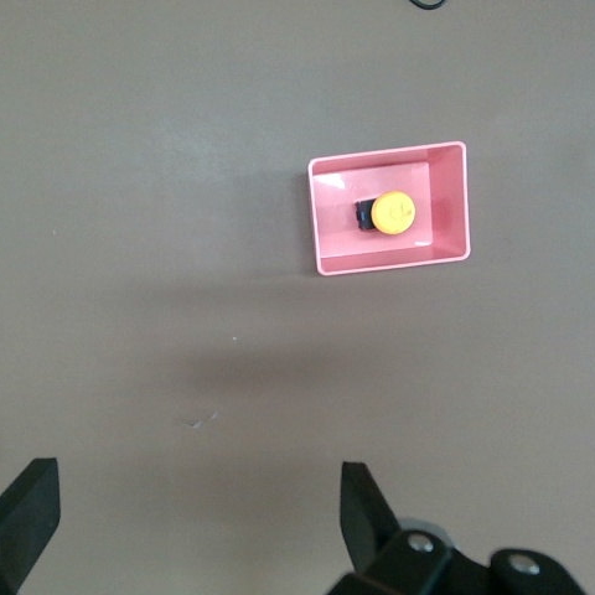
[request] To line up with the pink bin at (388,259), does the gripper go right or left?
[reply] right
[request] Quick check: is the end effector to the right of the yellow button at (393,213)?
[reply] nope
